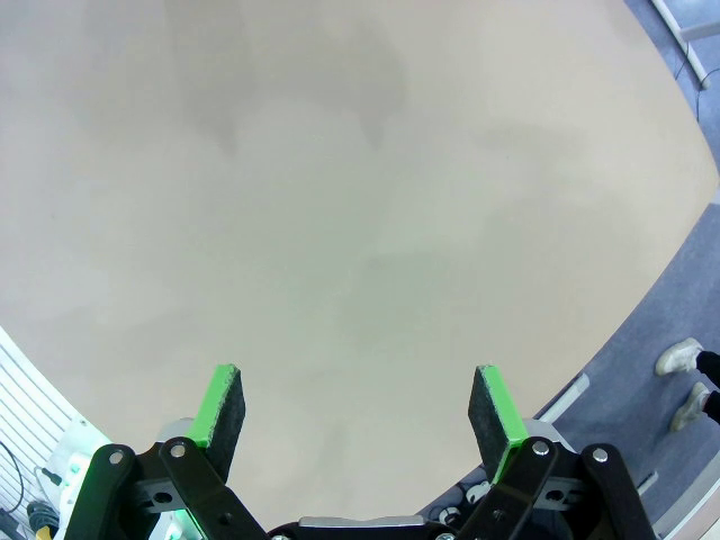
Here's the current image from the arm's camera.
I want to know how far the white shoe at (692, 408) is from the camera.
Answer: It's about 1416 millimetres away.
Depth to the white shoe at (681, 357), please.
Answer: Roughly 1314 millimetres from the viewpoint.
